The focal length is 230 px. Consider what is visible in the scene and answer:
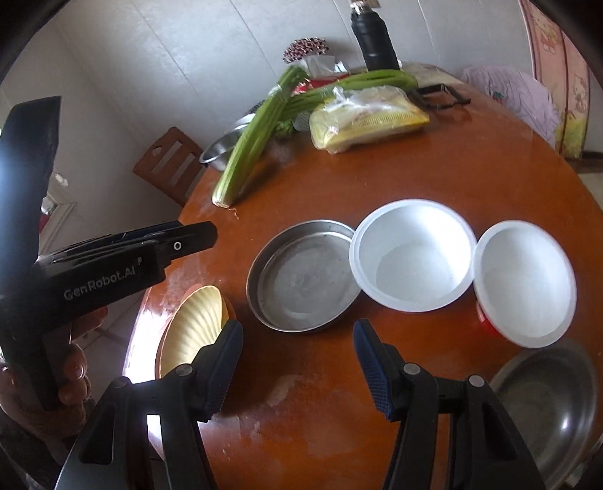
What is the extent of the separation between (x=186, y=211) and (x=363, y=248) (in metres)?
0.464

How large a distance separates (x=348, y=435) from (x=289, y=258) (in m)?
0.206

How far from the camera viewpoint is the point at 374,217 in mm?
205

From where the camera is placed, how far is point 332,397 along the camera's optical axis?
170mm

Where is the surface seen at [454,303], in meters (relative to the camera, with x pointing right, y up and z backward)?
(0.141, -0.051, -0.176)

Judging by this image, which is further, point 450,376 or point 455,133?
point 455,133

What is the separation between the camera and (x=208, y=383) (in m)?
0.065

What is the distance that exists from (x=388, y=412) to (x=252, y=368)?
0.190 meters

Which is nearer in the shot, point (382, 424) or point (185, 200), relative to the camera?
point (382, 424)

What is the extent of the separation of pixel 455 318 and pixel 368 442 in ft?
0.429

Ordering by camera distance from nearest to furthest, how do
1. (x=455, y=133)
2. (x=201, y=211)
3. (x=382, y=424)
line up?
(x=382, y=424)
(x=455, y=133)
(x=201, y=211)

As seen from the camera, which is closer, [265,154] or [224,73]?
[265,154]

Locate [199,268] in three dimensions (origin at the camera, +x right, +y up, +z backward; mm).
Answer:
(-166, -37, -354)

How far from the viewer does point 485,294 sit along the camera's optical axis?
0.122m

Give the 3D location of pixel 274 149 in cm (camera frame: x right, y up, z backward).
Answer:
(-6.2, 22.5, -51.3)

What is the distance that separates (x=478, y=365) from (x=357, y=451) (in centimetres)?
12.4

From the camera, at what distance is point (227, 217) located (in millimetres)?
409

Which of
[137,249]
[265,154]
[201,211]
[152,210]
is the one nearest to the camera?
[137,249]

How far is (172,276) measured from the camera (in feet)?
1.233

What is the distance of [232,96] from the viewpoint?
968mm

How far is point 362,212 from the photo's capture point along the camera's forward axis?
0.947ft

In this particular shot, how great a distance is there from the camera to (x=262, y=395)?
192 millimetres

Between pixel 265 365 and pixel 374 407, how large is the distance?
0.377 feet
